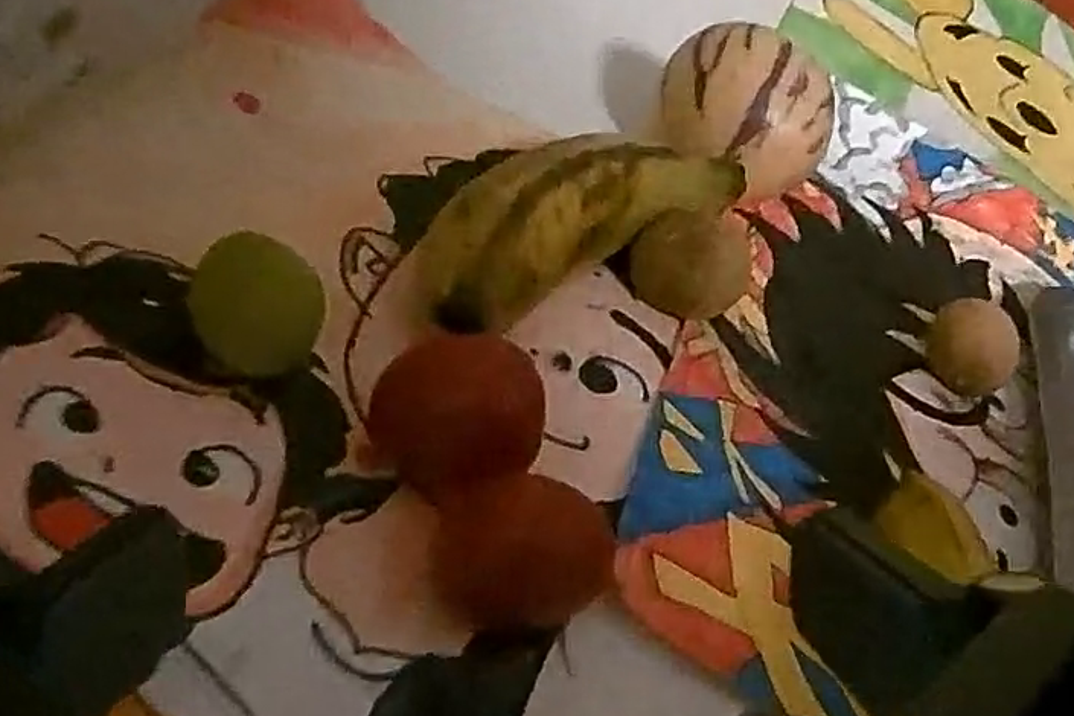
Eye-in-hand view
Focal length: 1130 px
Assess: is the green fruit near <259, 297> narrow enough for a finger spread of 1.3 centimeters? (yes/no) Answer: no
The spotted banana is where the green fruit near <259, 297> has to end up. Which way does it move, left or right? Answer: right
